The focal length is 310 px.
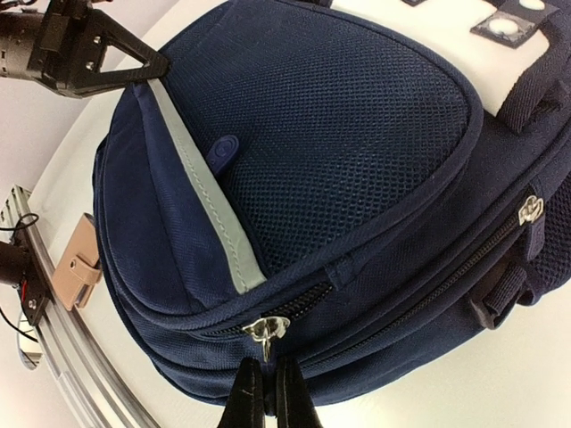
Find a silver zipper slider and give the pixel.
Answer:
[266, 328]

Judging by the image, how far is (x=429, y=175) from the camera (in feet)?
0.276

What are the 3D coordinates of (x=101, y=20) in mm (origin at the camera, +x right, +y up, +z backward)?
(-133, 145, -171)

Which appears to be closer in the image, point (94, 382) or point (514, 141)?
point (514, 141)

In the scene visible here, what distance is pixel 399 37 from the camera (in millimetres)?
114

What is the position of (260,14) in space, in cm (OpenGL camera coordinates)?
(-1.3, 13.5, -17.7)

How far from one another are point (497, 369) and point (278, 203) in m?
0.207

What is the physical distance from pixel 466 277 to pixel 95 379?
14.01 inches

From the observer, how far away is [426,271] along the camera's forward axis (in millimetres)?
87

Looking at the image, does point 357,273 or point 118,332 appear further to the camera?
point 118,332

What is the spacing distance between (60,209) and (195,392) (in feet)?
1.377

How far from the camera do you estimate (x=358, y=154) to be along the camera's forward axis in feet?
0.321

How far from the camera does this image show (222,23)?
199 mm

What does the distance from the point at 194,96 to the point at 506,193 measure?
0.160m

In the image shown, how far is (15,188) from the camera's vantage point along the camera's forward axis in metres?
0.452

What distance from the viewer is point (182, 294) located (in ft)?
0.322

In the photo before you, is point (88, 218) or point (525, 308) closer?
point (525, 308)

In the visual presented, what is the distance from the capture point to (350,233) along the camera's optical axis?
8.4 centimetres
